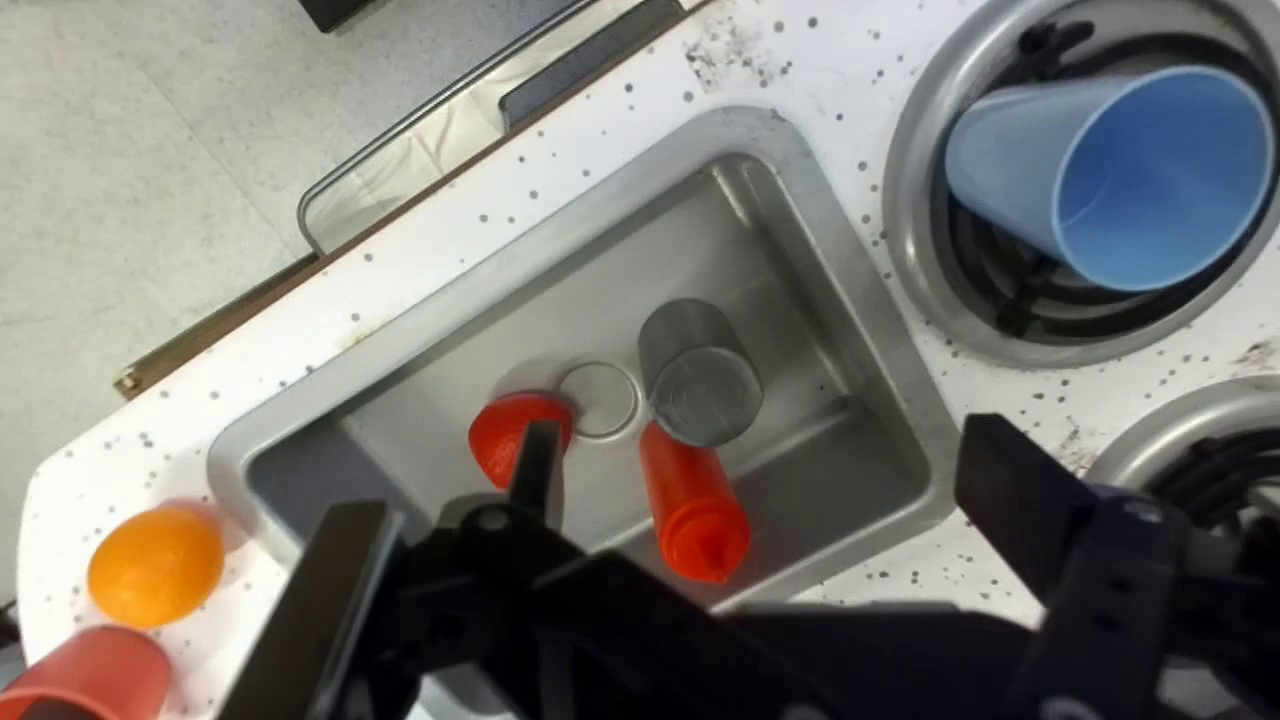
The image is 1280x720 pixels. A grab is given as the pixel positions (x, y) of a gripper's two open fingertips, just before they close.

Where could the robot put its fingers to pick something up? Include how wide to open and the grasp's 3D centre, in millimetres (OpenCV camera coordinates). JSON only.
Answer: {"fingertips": [[107, 495], [250, 592]], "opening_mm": 62, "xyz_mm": [-171, 69, 275]}

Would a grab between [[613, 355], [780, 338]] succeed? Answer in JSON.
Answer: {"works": true}

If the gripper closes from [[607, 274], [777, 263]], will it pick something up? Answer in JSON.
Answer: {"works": false, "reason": "misses"}

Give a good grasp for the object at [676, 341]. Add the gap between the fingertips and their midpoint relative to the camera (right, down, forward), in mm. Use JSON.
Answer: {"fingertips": [[623, 384], [774, 351]], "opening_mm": 63, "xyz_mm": [25, 3, 301]}

